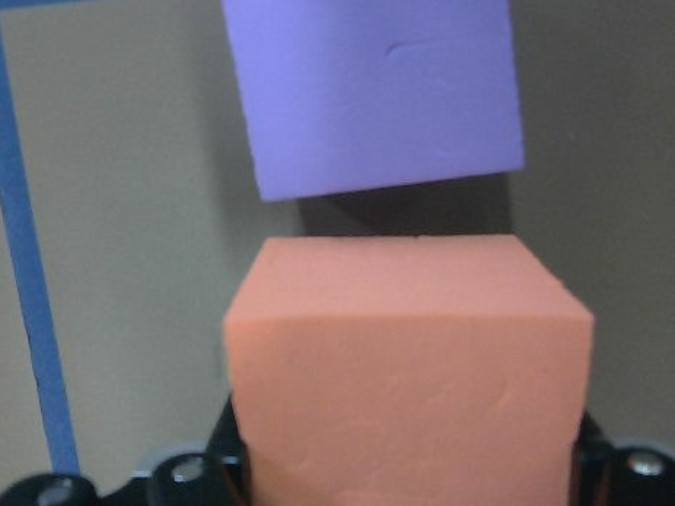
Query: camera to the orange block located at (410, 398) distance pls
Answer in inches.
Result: Depth: 4.7 inches.
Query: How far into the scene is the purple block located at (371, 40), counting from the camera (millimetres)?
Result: The camera is 145 millimetres from the purple block located at (371, 40).
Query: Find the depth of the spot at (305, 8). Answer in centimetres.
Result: 14.4 centimetres from the camera.
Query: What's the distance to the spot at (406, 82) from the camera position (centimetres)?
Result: Maybe 14.6 centimetres.
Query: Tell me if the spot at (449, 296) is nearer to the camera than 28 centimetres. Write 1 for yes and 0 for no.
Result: 1
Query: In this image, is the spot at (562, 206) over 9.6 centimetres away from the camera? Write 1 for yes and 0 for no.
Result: 1
